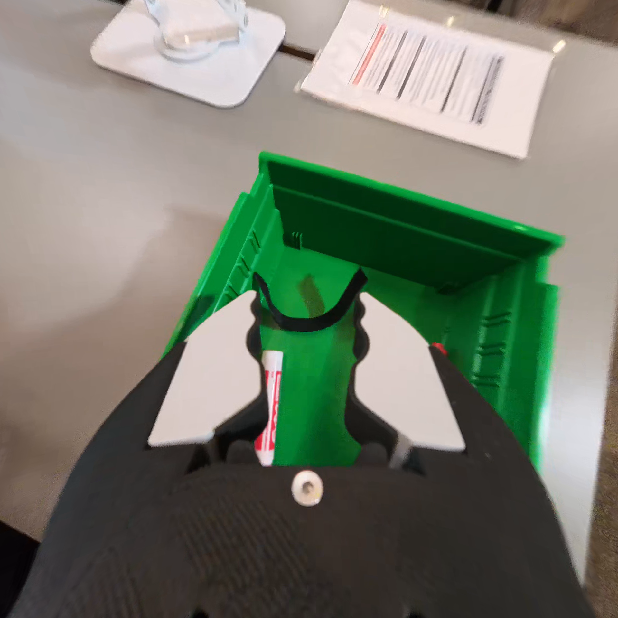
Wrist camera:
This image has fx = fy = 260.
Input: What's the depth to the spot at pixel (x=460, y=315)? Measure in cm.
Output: Approx. 24.3cm
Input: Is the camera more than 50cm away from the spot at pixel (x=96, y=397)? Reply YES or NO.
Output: NO
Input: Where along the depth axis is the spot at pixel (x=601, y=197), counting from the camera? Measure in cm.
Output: Approx. 29.2cm
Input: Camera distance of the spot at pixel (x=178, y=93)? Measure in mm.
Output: Approx. 332mm
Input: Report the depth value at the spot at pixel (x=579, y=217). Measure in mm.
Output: Approx. 287mm
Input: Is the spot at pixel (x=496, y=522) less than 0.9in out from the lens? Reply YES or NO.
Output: NO
